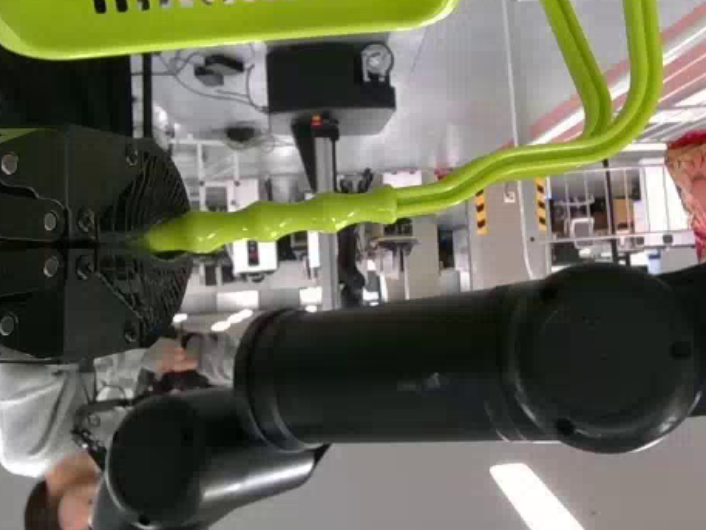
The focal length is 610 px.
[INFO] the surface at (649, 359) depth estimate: 8.6 in
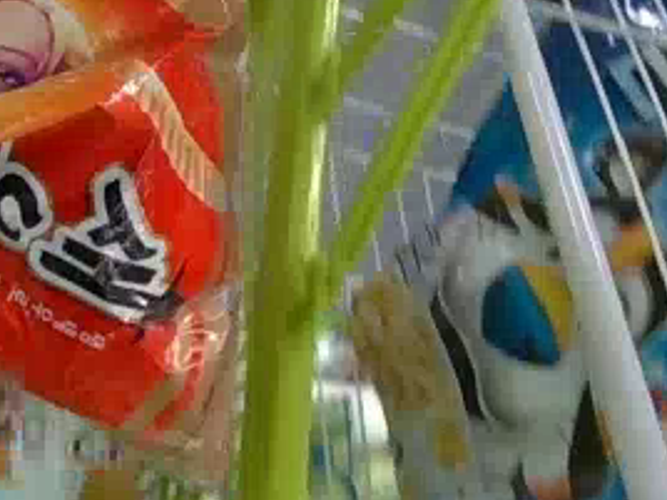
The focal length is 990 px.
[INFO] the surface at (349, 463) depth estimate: 30.5 in
